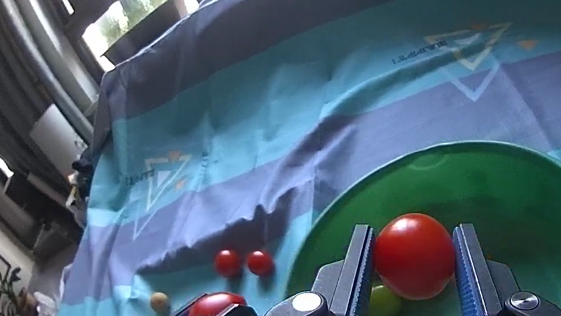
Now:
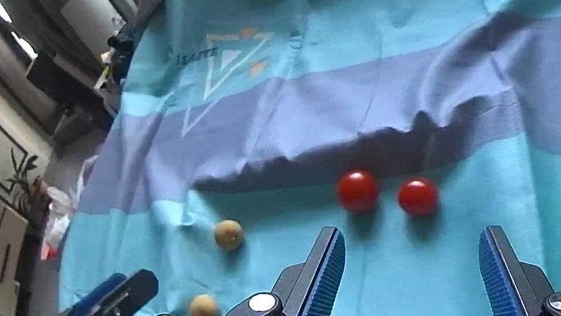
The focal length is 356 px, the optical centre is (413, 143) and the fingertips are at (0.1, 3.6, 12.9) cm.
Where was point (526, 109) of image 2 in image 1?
[325, 191]
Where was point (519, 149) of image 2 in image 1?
[307, 221]
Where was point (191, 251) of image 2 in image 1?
[137, 315]
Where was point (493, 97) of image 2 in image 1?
[300, 187]
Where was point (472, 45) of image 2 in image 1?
[304, 148]
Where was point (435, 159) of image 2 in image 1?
[269, 236]
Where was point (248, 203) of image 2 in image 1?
[169, 280]
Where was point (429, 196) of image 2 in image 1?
[266, 261]
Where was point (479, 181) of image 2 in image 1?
[289, 247]
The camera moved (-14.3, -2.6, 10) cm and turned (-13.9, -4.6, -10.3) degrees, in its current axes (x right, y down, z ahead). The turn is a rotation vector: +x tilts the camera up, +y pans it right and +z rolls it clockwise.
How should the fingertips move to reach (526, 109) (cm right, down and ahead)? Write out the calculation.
Same point in image 1: (325, 191)
Lens distortion: small
Without the rotation = (325, 191) rotated by (13.9, 4.6, 10.3) degrees = (355, 91)
Parallax in x = 355 - 526 = -171 px
Pixels from centre = 355 - 413 = -58 px
Depth = (focal length × move right - pixels from centre × move ahead) / parallax = (356 × (-14.3) - (-58) × 10) / (-171) = (-5090.8 - (-580)) / (-171) = -4510.8 / (-171) = 26.4 cm
Right of the camera ≈ 8.6 cm
Down from the camera ≈ -2.6 cm
Offset = (right, down, depth) - fingertips = (8.6, -2.6, 26.4) - (0.1, 3.6, 12.9) = (8.5, -6.2, 13.5) cm
Would the fingertips close on that exact spot? no
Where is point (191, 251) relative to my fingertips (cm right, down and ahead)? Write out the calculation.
Same point in image 1: (137, 315)
Lens distortion: too large to triangulate
Depth by eye ≈ 26.2 cm
Right of the camera ≈ -19.8 cm
Down from the camera ≈ 9.6 cm
Offset = (right, down, depth) - fingertips = (-19.8, 9.6, 26.2) - (0.1, 3.6, 12.9) = (-19.9, 6.0, 13.3) cm
Would the fingertips close on that exact spot? no
